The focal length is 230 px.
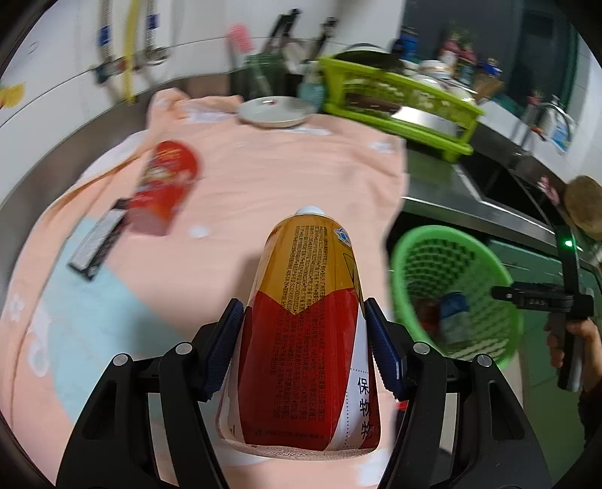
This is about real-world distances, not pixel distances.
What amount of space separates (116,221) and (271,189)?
21.4 cm

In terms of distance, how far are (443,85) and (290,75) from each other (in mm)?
425

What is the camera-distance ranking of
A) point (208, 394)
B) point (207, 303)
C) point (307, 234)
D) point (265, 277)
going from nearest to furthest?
1. point (208, 394)
2. point (265, 277)
3. point (307, 234)
4. point (207, 303)

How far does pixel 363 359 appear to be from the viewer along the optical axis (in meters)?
0.087

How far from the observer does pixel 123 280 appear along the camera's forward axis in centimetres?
19.1

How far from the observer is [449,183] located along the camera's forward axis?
0.420 metres

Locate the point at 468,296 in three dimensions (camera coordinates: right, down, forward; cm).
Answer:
(34.0, 11.0, 38.1)

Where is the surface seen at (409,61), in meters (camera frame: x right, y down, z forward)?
(0.361, -0.618, 0.547)

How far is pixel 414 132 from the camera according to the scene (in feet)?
1.448

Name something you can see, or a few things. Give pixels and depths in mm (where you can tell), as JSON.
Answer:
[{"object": "peach towel", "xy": [263, 177], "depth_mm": 324}, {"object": "green mesh basket", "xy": [421, 241]}, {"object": "red cup", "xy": [166, 184], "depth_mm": 224}, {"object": "black box", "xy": [100, 241]}, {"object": "white plate", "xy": [275, 111], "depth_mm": 506}, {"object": "green dish rack", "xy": [399, 94], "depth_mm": 396}]

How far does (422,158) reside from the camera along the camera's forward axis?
475 mm

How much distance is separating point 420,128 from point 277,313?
0.533m

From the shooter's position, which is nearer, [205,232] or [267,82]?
[205,232]

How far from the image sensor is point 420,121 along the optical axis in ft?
1.391

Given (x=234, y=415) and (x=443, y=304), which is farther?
(x=443, y=304)

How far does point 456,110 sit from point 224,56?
595mm

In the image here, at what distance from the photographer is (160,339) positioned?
0.162 meters

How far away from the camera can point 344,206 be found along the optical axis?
0.979 ft
